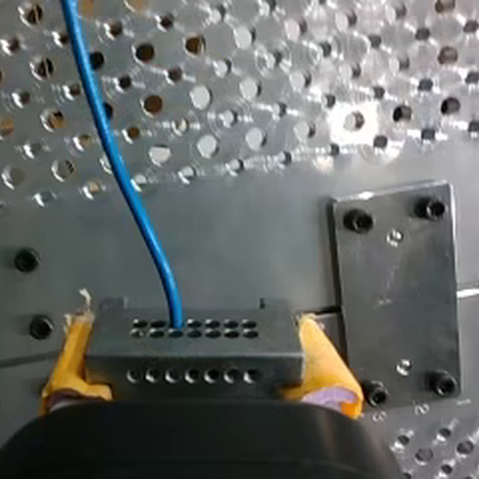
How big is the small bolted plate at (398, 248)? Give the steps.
Real size ≈ 9.6 cm
Edge pixels: (389, 191), (415, 401)
Apparent size = √((415 - 389)² + (401 - 191)²) = 212 px
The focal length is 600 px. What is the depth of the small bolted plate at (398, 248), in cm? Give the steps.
Depth = focal length × real size / apparent size = 600 × 9.6 / 212 = 27.2 cm
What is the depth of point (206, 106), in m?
0.242
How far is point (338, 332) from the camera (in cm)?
26.8
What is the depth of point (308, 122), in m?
0.247
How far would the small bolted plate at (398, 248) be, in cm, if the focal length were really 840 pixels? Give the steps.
Depth = focal length × real size / apparent size = 840 × 9.6 / 212 = 38.0 cm
